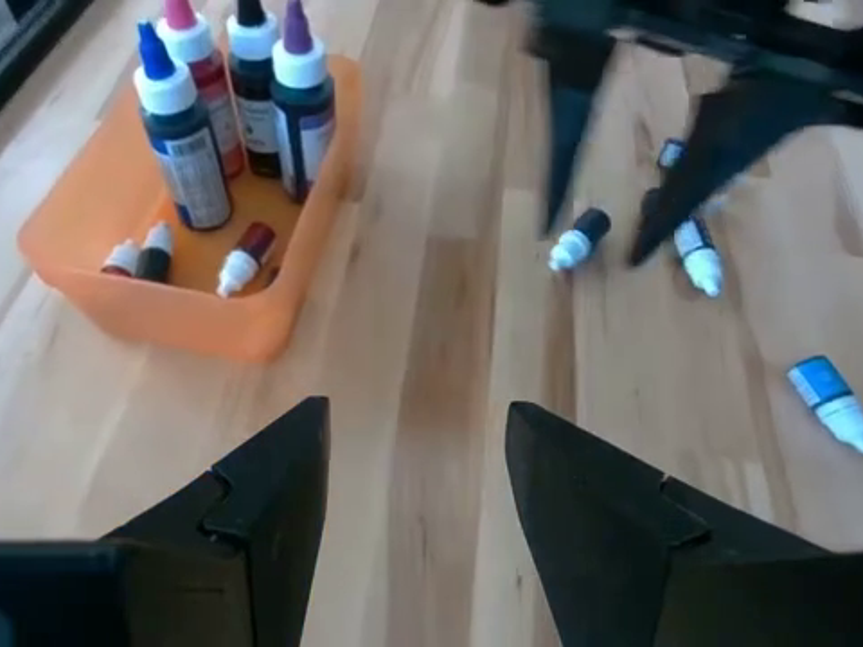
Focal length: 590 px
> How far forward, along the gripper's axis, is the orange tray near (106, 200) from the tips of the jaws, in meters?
around 0.237 meters
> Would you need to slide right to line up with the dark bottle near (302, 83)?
no
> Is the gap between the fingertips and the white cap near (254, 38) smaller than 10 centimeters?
no
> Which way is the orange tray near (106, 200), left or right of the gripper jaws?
left
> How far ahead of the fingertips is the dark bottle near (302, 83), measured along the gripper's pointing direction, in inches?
around 8.9 inches
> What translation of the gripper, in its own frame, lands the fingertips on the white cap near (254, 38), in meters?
left 0.075 meters, up 0.095 meters, forward 0.242 meters
